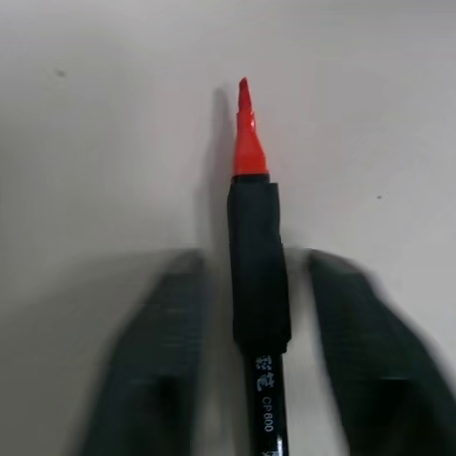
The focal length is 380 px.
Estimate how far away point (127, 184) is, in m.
0.108
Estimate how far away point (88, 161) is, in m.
0.108
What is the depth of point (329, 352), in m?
0.080
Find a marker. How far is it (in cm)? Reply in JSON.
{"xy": [261, 313], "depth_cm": 9.3}
